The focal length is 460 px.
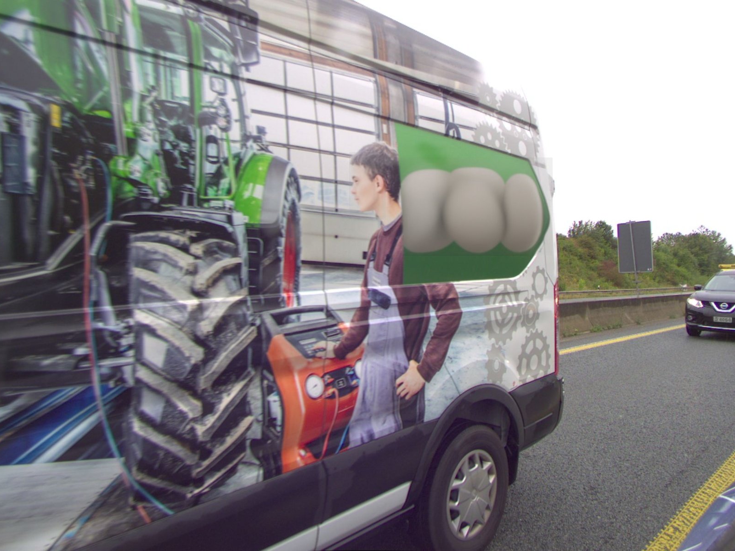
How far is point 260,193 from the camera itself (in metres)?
1.65

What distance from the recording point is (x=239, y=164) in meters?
1.39

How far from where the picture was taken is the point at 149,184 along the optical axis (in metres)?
1.31

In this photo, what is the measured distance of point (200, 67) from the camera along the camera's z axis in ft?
4.27

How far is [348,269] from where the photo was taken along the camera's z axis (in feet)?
5.22

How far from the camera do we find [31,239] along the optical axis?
112cm

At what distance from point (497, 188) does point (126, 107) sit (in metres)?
1.91

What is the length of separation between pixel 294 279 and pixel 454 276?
0.92m

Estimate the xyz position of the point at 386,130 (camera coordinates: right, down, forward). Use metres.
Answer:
(0.08, -0.62, 2.02)

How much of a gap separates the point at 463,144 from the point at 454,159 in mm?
156

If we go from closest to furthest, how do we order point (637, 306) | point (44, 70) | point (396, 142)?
point (44, 70) < point (396, 142) < point (637, 306)

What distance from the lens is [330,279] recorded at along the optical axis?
5.98 feet

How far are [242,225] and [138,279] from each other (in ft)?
1.07

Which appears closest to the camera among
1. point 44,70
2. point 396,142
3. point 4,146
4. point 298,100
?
point 4,146

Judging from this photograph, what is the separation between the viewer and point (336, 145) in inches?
63.2

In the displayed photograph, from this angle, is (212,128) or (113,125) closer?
(113,125)

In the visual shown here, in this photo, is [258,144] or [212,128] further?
[258,144]

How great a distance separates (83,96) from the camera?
113 cm

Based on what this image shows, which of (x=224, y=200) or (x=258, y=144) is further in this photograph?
(x=258, y=144)

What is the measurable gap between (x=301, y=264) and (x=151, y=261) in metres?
0.44

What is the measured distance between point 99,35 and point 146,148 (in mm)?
290

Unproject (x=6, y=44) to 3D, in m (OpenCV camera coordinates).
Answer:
(-0.90, -0.56, 1.14)

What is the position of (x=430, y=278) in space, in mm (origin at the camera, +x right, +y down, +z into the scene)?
(277, 11, 1999)
